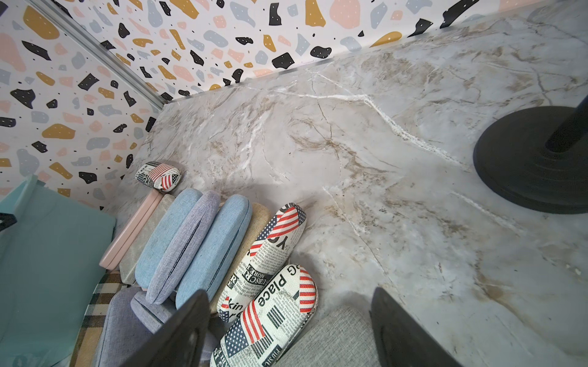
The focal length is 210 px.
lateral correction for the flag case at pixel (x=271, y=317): left
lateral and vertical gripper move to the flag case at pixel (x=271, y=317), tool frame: left: 22 mm / down: 144 mm
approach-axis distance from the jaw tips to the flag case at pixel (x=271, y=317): 82 mm
